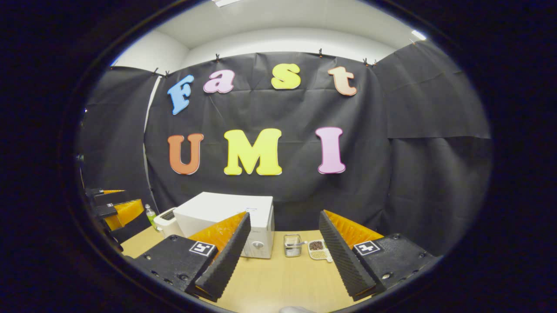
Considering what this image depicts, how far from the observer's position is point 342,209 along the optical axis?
0.75 metres

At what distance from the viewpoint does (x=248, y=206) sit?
0.57 m

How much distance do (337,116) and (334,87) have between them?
233mm

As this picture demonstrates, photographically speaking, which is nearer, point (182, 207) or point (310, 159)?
point (182, 207)

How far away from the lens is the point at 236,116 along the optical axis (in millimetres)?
780

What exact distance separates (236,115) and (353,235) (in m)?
0.86

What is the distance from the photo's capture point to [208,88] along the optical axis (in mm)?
745

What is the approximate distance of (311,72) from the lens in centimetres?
73.0

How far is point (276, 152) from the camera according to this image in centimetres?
78.6

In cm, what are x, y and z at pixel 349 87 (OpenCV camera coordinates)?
(45.3, -53.6, 70.4)

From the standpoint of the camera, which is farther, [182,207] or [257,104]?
[257,104]

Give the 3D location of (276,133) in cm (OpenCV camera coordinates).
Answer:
(-2.2, -17.6, 78.4)

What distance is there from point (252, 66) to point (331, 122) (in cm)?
68.7

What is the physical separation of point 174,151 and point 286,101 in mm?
785

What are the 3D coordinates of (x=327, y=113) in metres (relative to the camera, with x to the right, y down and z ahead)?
(0.279, -0.313, 0.742)

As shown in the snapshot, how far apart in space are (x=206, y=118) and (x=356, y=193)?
1.07 m

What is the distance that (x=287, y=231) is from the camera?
2.311 ft

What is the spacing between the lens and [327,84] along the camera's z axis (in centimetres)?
72.6

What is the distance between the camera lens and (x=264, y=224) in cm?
42.8

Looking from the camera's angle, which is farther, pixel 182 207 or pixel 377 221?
pixel 377 221

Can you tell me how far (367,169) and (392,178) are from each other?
201 mm
